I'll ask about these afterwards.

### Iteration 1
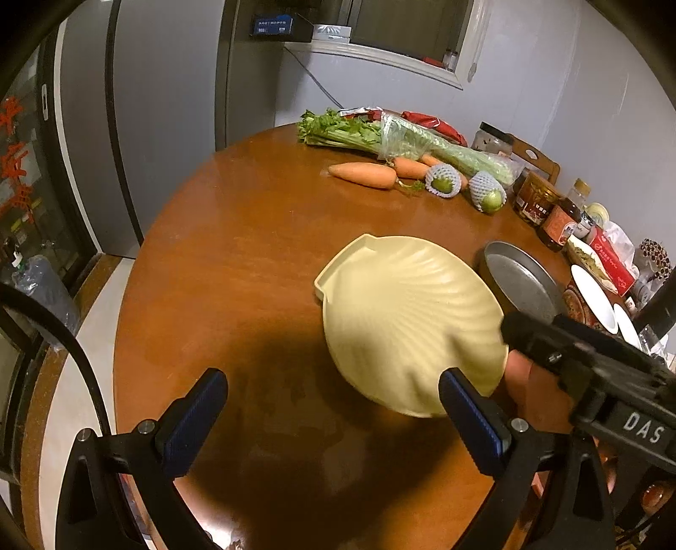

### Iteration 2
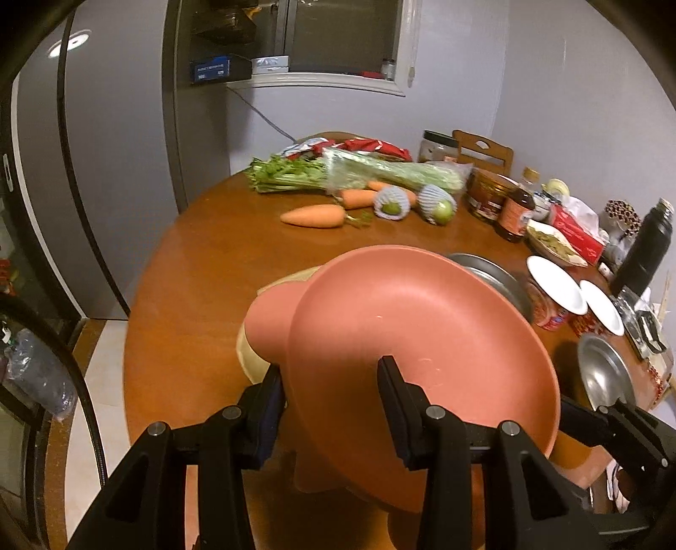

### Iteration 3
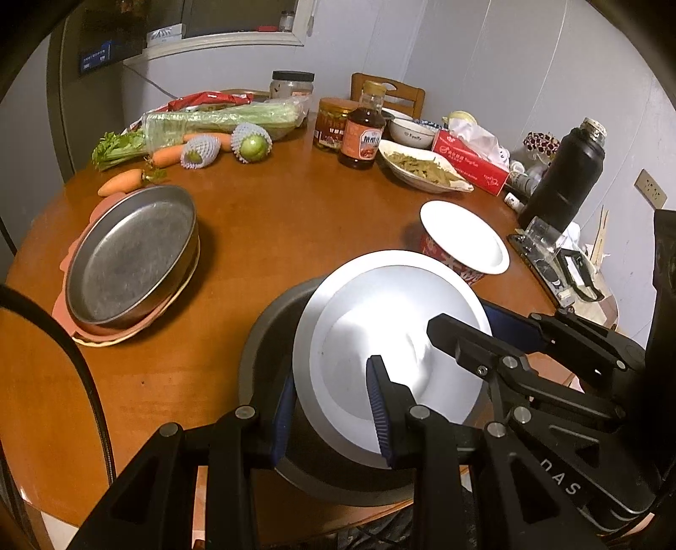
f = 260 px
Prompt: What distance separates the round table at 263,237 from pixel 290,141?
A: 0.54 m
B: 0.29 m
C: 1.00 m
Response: B

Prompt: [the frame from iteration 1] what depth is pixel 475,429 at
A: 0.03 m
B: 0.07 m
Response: B

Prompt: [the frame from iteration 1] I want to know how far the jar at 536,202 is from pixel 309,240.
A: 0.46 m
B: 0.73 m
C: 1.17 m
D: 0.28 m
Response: A

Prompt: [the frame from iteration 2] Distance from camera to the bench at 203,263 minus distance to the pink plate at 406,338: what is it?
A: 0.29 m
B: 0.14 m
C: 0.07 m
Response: B

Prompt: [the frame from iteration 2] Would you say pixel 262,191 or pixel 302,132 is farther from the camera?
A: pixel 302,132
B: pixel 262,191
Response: A

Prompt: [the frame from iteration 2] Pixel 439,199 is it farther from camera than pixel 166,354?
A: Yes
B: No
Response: A

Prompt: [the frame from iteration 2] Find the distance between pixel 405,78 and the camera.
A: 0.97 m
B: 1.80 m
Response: A

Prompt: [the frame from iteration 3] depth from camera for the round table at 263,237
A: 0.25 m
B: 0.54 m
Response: A

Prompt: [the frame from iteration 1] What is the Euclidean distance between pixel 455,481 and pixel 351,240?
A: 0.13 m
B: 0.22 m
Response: B

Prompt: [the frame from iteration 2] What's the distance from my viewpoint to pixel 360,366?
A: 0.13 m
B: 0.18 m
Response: A

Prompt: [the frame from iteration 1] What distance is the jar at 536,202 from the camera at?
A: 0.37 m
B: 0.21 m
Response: A

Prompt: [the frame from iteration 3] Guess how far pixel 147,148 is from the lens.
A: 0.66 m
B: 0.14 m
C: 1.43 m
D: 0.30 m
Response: D

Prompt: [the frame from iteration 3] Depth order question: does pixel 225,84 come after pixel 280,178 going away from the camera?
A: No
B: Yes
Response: B

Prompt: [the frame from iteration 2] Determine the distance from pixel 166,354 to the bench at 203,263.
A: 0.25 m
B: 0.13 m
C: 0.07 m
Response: B

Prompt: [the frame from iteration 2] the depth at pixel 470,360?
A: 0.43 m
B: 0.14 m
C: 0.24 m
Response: B

